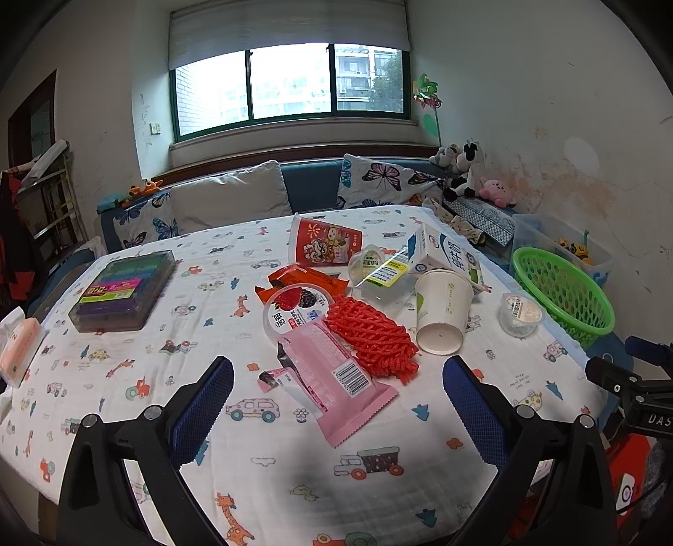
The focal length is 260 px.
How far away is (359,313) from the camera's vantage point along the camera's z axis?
25.3 centimetres

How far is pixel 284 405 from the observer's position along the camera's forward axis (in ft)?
0.752

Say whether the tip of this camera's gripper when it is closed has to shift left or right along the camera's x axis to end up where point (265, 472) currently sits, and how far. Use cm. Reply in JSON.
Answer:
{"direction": "left", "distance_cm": 5.9}

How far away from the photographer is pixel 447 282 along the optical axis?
11.10 inches

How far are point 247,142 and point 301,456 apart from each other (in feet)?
6.787

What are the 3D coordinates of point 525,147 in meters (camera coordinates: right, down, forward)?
(0.961, -0.703, 0.903)

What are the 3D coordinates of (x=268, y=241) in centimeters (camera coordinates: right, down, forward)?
(-14.5, -9.7, 54.2)

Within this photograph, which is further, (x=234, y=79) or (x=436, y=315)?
(x=234, y=79)

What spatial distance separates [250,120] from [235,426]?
220.8 centimetres

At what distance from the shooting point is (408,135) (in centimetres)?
188.2

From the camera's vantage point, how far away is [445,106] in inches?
55.00

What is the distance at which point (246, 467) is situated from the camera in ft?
0.566

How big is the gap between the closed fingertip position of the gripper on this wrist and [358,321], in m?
0.118

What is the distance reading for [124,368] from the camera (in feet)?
0.825

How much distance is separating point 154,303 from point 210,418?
40.5 cm

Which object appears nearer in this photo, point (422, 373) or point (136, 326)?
point (422, 373)

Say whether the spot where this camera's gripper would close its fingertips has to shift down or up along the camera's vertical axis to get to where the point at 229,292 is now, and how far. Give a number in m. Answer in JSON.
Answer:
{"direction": "up", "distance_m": 0.025}

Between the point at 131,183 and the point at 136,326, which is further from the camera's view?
the point at 131,183

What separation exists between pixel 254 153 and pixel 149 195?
2.347 feet

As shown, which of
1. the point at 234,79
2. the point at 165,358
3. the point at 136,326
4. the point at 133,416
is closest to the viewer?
the point at 133,416

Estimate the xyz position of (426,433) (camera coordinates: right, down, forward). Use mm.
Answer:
(81, 132, 196)

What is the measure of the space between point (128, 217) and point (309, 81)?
1.708 meters

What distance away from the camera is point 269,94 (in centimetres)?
164.3

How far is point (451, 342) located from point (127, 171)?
1.852 meters

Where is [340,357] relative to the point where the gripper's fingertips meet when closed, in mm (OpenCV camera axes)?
(5, 31, 103)

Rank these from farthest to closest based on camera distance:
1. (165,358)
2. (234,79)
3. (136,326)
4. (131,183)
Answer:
(234,79), (131,183), (136,326), (165,358)

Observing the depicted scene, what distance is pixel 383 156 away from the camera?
1.576m
